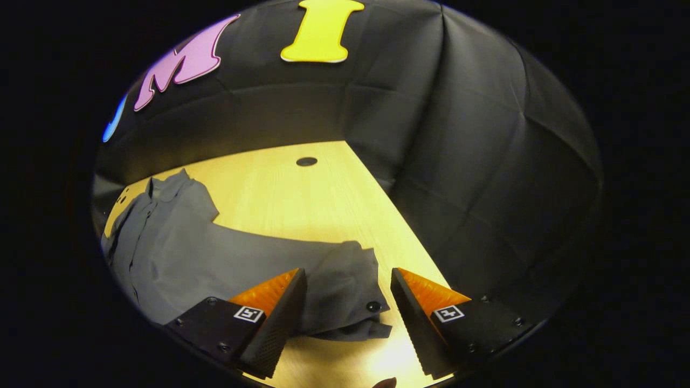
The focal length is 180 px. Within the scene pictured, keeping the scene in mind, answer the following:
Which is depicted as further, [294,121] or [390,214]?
[294,121]

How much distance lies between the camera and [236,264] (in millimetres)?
170

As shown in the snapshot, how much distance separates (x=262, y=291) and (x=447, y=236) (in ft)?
1.54

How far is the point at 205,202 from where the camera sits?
10.22 inches

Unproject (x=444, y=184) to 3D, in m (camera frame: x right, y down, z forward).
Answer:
(0.253, -0.043, 0.393)

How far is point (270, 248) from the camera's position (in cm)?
19.7

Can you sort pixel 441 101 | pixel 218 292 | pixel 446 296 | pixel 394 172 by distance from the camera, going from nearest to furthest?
pixel 446 296
pixel 218 292
pixel 441 101
pixel 394 172

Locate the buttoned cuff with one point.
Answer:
[350,302]

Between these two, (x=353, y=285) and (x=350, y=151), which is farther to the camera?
(x=350, y=151)

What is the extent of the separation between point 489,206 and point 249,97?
665mm

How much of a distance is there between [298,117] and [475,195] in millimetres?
515

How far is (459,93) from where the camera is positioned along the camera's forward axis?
282 millimetres

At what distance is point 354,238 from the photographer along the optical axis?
22.6 centimetres

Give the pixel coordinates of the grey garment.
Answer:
(167, 248)

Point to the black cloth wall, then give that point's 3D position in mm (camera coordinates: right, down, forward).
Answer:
[474, 161], at (302, -98, 317)

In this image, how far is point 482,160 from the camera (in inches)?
11.86

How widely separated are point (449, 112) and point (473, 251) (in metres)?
0.42

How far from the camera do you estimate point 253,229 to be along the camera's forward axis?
22.0 cm

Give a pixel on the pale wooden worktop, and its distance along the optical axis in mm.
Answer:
[302,199], 280 mm

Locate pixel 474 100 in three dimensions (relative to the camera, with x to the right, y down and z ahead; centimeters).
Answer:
(30.5, -26.5, 26.0)

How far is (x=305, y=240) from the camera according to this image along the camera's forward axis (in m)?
0.21
